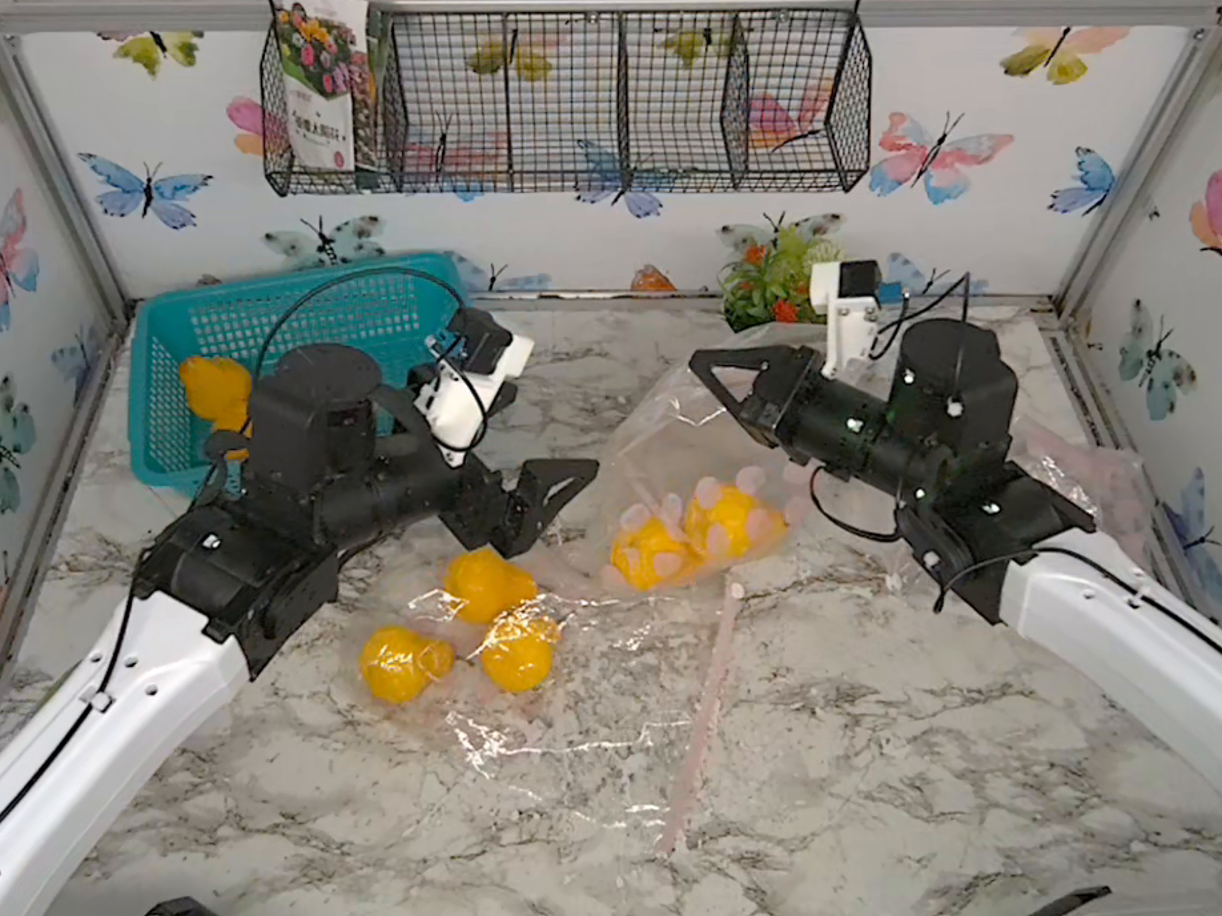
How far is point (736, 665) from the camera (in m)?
0.940
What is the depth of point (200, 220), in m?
1.179
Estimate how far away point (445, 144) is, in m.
1.121
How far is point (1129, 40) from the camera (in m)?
1.001
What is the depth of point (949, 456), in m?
0.605
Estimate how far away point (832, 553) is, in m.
1.013
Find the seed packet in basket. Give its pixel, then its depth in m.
(321, 60), 0.908 m
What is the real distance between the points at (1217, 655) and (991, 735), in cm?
44.4
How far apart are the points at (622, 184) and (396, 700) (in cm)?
62.1
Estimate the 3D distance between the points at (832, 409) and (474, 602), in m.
0.386
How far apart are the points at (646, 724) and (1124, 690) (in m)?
0.457
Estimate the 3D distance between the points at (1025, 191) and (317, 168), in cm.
79.7
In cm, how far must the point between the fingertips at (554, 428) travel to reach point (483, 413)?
5.3
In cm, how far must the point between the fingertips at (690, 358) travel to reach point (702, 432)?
6.0
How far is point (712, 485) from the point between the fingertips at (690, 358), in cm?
11.9
